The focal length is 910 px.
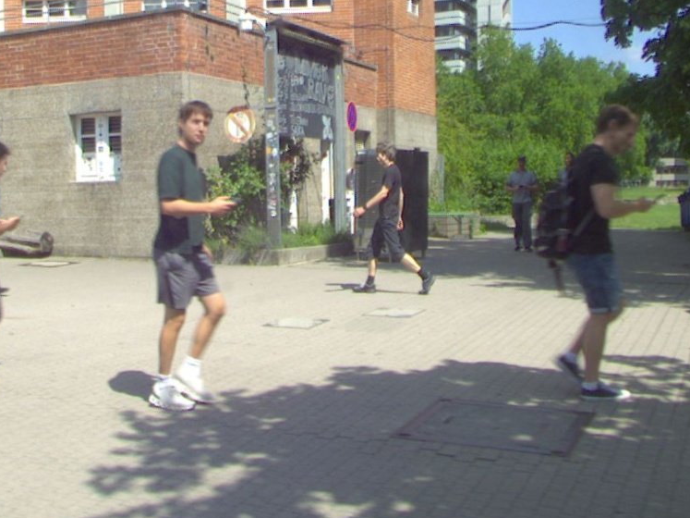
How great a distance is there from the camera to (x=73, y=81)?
625 inches

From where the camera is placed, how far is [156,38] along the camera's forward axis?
15102mm

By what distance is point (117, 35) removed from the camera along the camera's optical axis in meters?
15.4

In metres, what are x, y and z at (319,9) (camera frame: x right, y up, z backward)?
(-0.71, 6.26, -23.64)

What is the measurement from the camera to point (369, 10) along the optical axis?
23416mm

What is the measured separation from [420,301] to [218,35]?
766cm

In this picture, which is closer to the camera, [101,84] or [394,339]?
[394,339]

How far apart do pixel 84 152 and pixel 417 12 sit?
40.6ft

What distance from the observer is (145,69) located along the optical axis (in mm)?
15234

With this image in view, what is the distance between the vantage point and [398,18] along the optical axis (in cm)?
2358

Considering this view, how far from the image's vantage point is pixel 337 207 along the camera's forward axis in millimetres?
17404

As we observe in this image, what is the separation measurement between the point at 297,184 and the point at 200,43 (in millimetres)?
3361

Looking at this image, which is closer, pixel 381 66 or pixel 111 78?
pixel 111 78

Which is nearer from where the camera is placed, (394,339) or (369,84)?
(394,339)

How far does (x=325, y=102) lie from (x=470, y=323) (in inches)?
342

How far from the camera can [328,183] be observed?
21.6 m

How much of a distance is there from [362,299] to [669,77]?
1854 centimetres

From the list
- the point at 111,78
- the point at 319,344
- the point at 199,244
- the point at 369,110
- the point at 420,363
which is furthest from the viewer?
the point at 369,110

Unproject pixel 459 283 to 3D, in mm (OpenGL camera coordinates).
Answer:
(1417, -289, -12040)

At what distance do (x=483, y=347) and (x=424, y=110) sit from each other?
18.5 m

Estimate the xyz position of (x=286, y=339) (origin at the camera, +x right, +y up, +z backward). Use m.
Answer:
(-0.55, -0.69, -8.32)

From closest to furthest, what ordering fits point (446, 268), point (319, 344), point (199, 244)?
point (199, 244) → point (319, 344) → point (446, 268)

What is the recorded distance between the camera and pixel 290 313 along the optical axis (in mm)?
9662
